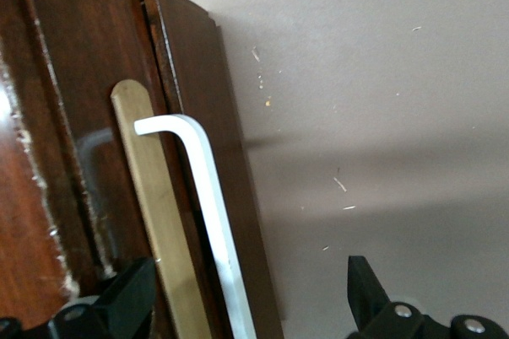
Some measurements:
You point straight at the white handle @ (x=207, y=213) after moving 2.2 centimeters left and 2.6 centimeters up.
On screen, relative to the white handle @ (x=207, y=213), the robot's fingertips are lower.
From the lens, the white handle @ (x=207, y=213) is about 16.0 centimeters away.
